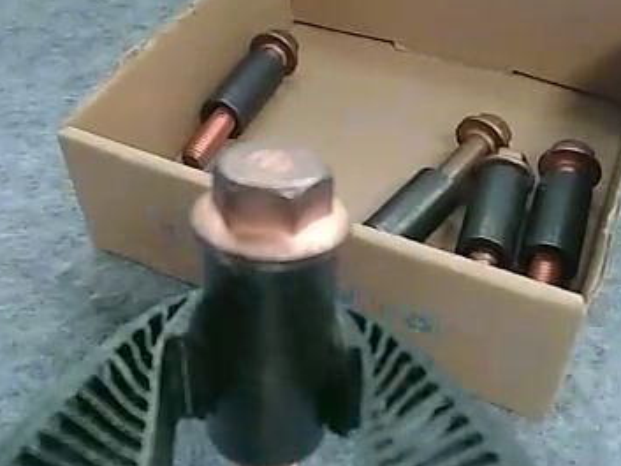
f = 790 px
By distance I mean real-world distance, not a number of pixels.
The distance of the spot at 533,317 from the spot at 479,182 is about 0.077 m.
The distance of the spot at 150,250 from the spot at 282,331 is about 0.156 m.
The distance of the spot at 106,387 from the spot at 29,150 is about 0.223 m.
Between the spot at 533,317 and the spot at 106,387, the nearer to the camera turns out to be the spot at 106,387.
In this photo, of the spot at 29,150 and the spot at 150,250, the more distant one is the spot at 29,150.
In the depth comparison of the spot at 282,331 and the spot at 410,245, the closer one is the spot at 282,331.
